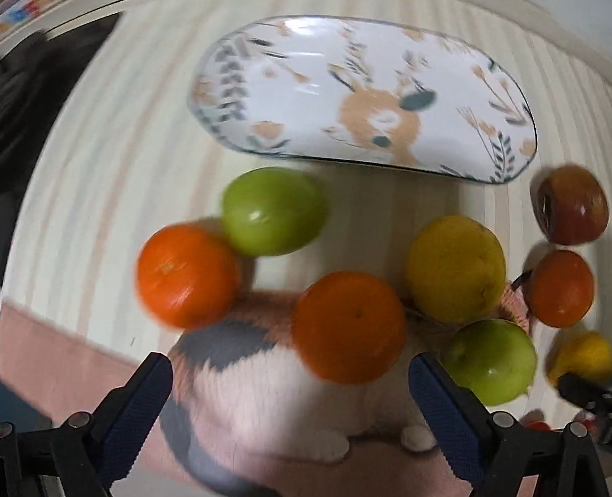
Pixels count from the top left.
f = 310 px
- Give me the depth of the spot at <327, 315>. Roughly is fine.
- 6 in
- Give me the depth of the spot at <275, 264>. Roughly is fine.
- 8 in
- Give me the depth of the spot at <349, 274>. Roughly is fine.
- 6 in
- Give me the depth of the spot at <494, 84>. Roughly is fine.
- 8 in
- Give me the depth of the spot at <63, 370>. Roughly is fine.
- 7 in
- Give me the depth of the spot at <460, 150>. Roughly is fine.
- 8 in
